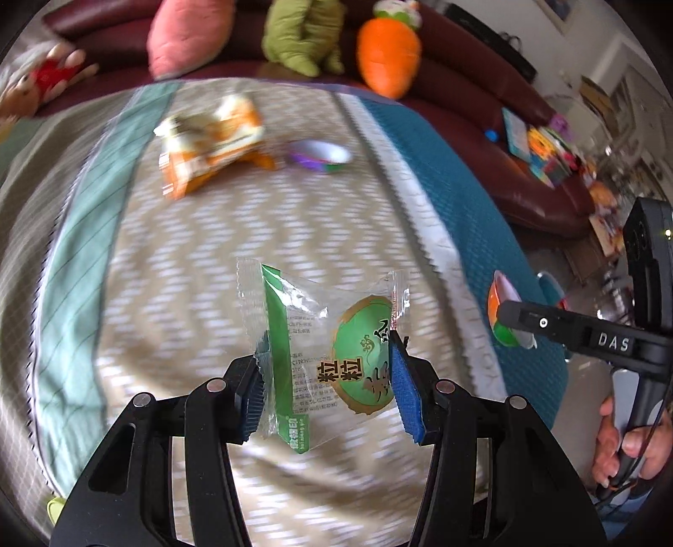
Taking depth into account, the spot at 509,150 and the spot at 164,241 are 1.504m apart.
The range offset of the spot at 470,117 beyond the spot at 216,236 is 0.772m.
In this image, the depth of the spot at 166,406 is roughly 0.065m.
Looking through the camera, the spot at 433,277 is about 0.246m away.
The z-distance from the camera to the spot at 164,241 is 0.180m.
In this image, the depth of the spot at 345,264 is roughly 0.222m.
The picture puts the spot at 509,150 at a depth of 1.009m.
